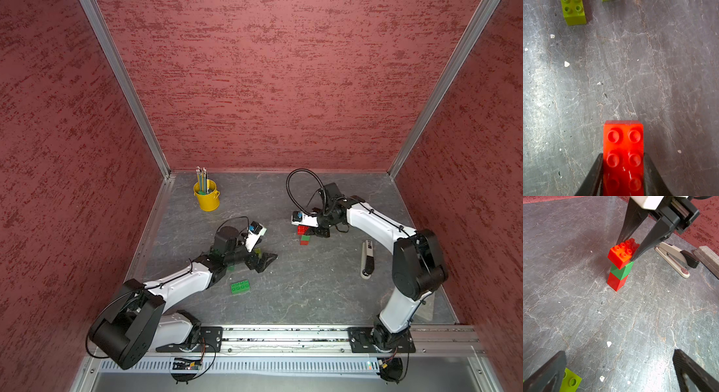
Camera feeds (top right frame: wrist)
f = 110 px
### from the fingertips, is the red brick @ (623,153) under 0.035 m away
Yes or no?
Yes

